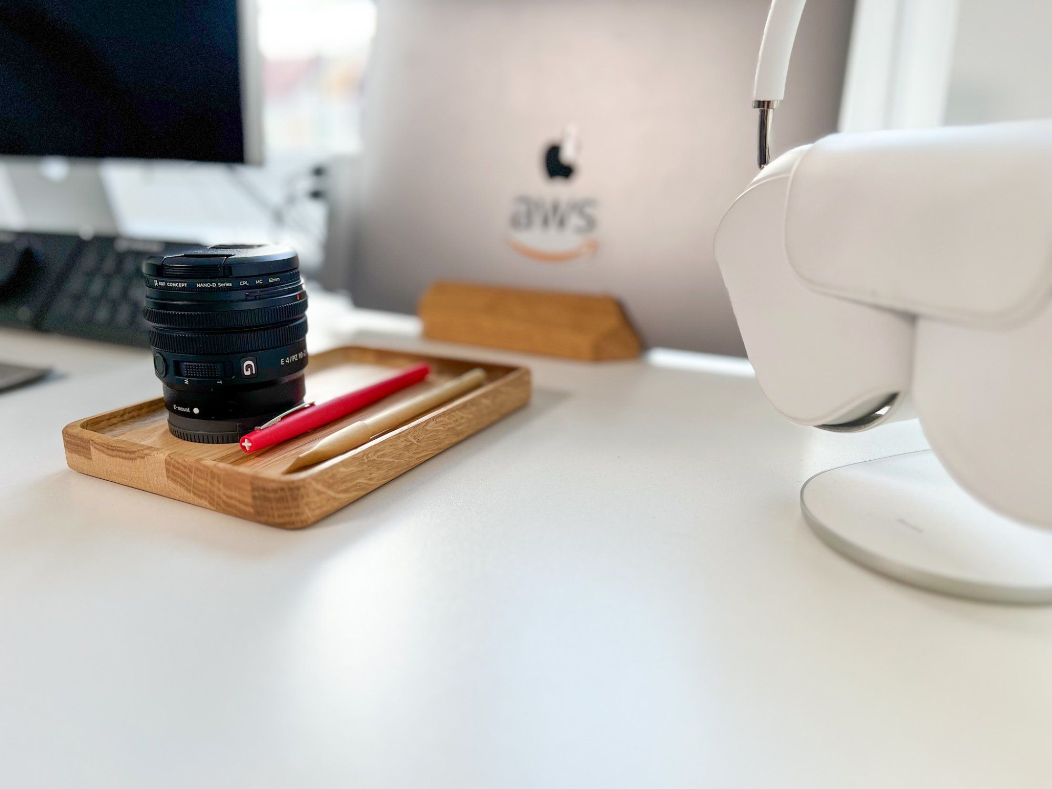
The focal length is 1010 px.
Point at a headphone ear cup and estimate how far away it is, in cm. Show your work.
Location: (806, 321)
Edges: (734, 203), (871, 426)
Apparent size = sqrt((871 - 734)**2 + (426 - 203)**2) = 262 px
Physical size ~ 9.7 cm
Distance = focal length * physical size / apparent size = 1010 * 9.7 / 262 = 37.4 cm
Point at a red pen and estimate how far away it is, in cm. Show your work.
Location: (327, 409)
Edges: (241, 445), (430, 369)
Apparent size = sqrt((430 - 241)**2 + (445 - 369)**2) = 204 px
Physical size ~ 8.9 cm
Distance = focal length * physical size / apparent size = 1010 * 8.9 / 204 = 44.1 cm
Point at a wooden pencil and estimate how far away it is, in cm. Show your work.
Location: (387, 420)
Edges: (286, 468), (484, 373)
Apparent size = sqrt((484 - 286)**2 + (468 - 373)**2) = 220 px
Physical size ~ 9.4 cm
Distance = focal length * physical size / apparent size = 1010 * 9.4 / 220 = 43.2 cm
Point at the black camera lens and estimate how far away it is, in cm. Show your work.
Location: (227, 336)
Edges: (223, 442), (229, 246)
Apparent size = sqrt((229 - 223)**2 + (442 - 246)**2) = 196 px
Physical size ~ 8.1 cm
Distance = focal length * physical size / apparent size = 1010 * 8.1 / 196 = 41.7 cm
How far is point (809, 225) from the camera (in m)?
0.353
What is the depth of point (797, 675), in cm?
30.5
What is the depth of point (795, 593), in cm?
34.3
